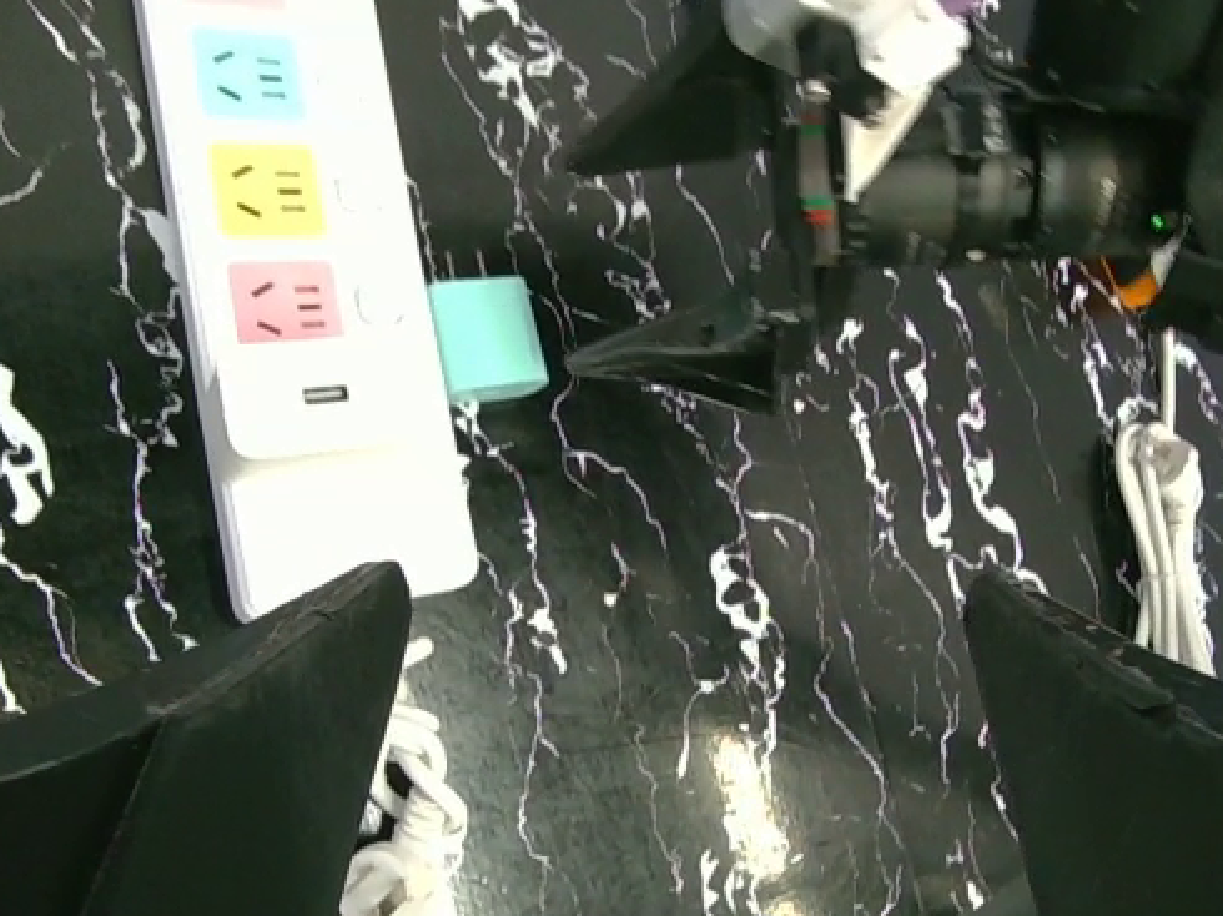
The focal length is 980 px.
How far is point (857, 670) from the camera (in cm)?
45.8
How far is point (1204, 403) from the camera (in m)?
0.64
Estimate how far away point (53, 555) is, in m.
0.30
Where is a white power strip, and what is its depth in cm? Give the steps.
Location: (310, 333)
Endpoints: (181, 245), (408, 206)
Size in pixels = √((408 − 181)² + (245 − 206)²) = 230 px
Real size ≈ 7.7 cm
Distance = focal length × real size ÷ size in pixels = 980 × 7.7 ÷ 230 = 32.8 cm
